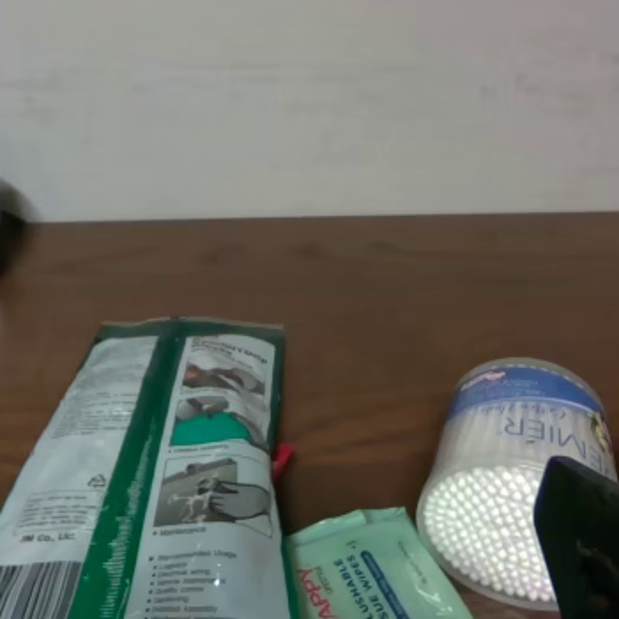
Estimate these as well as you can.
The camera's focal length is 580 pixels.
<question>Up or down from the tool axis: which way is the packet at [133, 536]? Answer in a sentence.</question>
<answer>In the tool frame, pointing straight at the packet at [133, 536] requires the gripper to move down.</answer>
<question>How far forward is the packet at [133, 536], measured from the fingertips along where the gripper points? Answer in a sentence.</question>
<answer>The remaining forward travel before the fingers are even with the packet at [133, 536] is 0.097m.</answer>
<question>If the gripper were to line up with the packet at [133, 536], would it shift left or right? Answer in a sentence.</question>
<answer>The side of the gripper that the packet at [133, 536] is on is the left.</answer>
